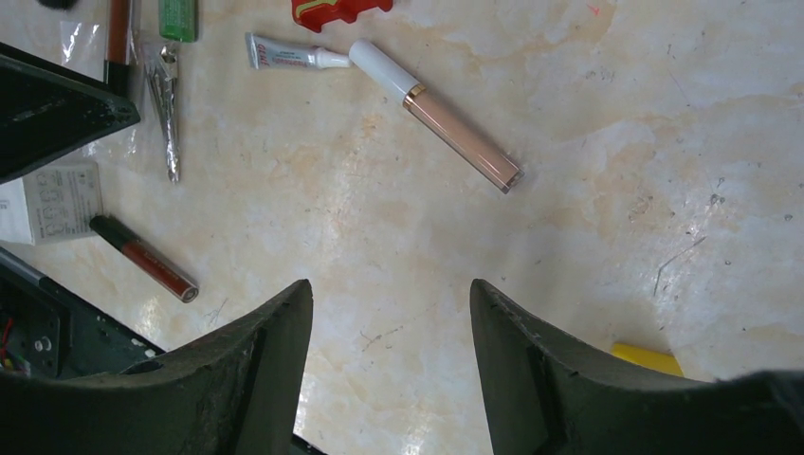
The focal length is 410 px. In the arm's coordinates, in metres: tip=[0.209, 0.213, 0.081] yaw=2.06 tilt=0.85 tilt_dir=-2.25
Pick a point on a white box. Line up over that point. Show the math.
White box: pixel (51, 198)
Spot straight below the gripper: (447, 257)
Gap right in the picture ≈ -0.280 m
Gap up in the picture ≈ 0.027 m
Picture right, in the arm's axes = (cos(yaw), sin(yaw)) = (cos(2.06), sin(2.06)) = (-0.470, 0.883)
Picture up, in the arm's axes = (-sin(yaw), cos(yaw)) = (-0.883, -0.470)
Move = gap right × picture right + gap up × picture up = -0.280 × (-0.470, 0.883) + 0.027 × (-0.883, -0.470) = (0.108, -0.260) m
Target = tip + move = (0.209, 0.213) + (0.108, -0.260) = (0.317, -0.047) m
Distance to move = √(0.108² + (-0.260)²) = 0.282 m
Lined up already (within 0.02 m)? 0.282 ≥ 0.02, so no
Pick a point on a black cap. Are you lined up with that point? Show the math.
Black cap: pixel (116, 70)
Spot straight below the gripper: (447, 257)
Gap right in the picture ≈ -0.231 m
Gap up in the picture ≈ 0.114 m
Picture right, in the arm's axes = (cos(yaw), sin(yaw)) = (cos(2.06), sin(2.06)) = (-0.470, 0.883)
Picture up, in the arm's axes = (-sin(yaw), cos(yaw)) = (-0.883, -0.470)
Move = gap right × picture right + gap up × picture up = -0.231 × (-0.470, 0.883) + 0.114 × (-0.883, -0.470) = (0.008, -0.258) m
Target = tip + move = (0.209, 0.213) + (0.008, -0.258) = (0.217, -0.045) m
Distance to move = √(0.008² + (-0.258)²) = 0.258 m
Lined up (within 0.02 m)? 0.258 ≥ 0.02, so no
